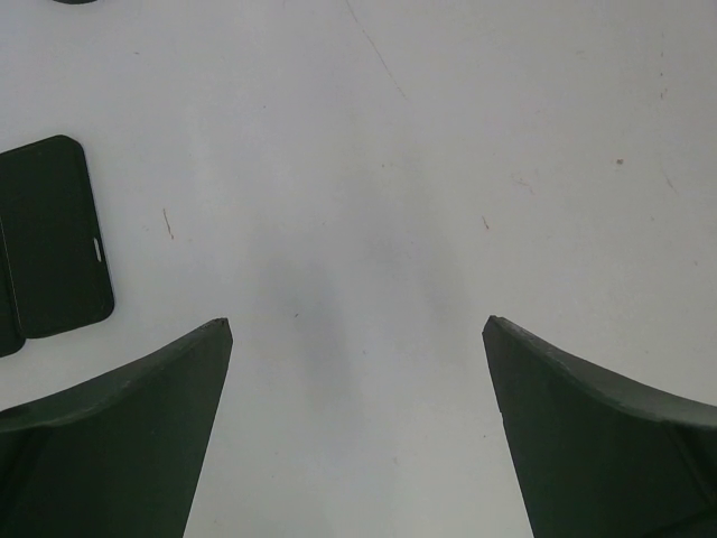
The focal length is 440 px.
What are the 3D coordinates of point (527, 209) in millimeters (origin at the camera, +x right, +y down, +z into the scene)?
(118, -46, 313)

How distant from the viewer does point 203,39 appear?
0.350 metres

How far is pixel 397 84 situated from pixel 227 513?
341mm

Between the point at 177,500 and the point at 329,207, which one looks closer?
the point at 177,500

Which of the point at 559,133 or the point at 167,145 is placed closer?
the point at 559,133

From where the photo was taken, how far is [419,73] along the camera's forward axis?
0.331 m

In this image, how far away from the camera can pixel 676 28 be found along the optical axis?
31.6 cm

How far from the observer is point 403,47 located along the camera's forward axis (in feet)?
1.095

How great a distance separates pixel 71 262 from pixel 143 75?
0.160m

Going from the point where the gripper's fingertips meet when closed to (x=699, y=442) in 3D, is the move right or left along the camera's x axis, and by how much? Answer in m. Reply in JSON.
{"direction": "right", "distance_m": 0.045}

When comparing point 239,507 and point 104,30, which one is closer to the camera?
point 239,507

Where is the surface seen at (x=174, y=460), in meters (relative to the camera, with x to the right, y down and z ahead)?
(-0.046, 0.046, 0.107)

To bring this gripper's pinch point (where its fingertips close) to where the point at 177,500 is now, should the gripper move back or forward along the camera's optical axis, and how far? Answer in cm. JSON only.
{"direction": "back", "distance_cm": 4.0}

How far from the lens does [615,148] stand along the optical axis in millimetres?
312

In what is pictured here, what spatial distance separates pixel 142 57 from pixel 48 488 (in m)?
0.379

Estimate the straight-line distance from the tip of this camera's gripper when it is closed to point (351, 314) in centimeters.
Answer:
17.0

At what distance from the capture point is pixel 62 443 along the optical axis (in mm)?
68

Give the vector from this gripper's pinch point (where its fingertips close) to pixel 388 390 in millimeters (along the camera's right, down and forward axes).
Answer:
(20, 66, 162)

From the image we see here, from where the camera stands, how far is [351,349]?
316mm

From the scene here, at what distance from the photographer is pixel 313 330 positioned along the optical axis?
32.0 centimetres

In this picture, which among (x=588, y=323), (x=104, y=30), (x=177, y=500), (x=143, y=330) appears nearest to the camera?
(x=177, y=500)

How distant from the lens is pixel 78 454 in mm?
72

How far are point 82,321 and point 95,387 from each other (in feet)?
0.931

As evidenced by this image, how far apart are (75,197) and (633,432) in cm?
38.6

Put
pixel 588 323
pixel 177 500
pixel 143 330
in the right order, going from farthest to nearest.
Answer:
1. pixel 143 330
2. pixel 588 323
3. pixel 177 500

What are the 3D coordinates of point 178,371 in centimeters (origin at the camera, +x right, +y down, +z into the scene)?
(-4.6, 2.5, 11.0)

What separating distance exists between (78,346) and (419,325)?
0.860 ft
